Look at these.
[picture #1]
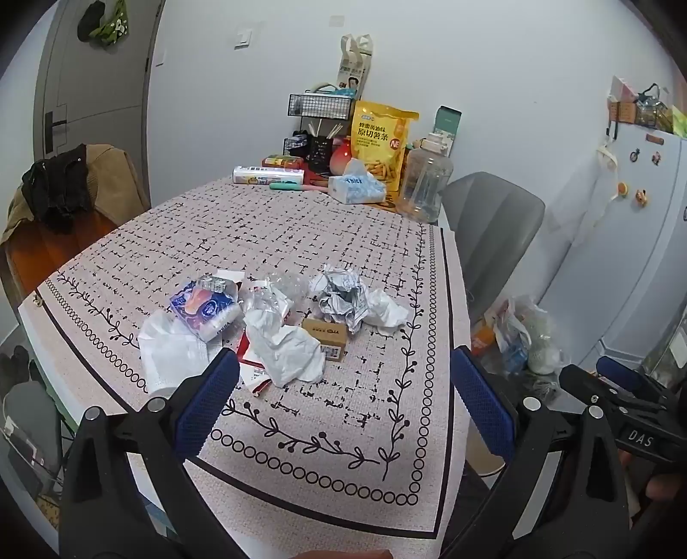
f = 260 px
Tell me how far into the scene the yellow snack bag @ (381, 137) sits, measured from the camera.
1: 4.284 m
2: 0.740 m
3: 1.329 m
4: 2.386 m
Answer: 2: 0.740 m
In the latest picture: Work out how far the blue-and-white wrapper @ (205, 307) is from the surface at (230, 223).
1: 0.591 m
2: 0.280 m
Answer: 2: 0.280 m
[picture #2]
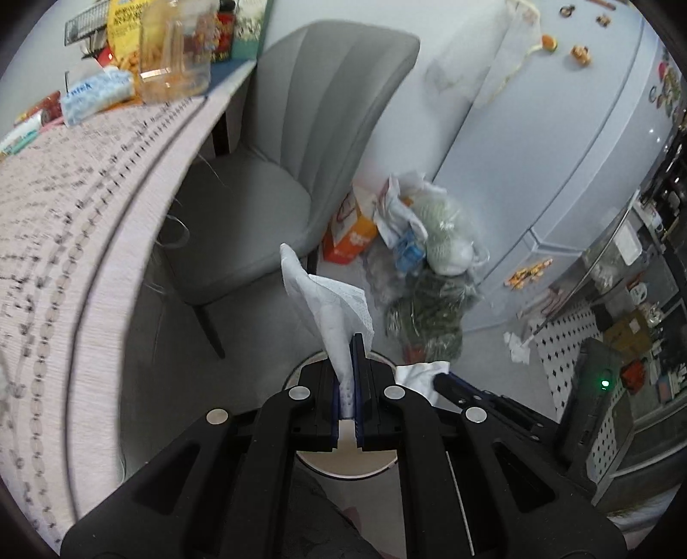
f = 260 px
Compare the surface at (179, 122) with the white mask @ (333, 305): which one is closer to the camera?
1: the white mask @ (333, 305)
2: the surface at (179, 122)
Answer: 1: the white mask @ (333, 305)
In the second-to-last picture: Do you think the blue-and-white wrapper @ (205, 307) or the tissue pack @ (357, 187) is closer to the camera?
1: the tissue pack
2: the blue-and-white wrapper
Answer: 2: the blue-and-white wrapper
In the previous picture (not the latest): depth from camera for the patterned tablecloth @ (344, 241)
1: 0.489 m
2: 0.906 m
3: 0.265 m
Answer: 1: 0.489 m
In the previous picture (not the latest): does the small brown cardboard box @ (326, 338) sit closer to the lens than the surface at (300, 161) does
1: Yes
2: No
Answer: 1: Yes
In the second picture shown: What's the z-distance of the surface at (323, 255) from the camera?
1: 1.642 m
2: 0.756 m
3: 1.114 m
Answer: 3: 1.114 m
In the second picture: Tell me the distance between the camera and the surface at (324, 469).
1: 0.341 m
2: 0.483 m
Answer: 1: 0.341 m
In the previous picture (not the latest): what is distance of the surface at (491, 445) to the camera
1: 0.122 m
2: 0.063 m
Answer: 2: 0.063 m
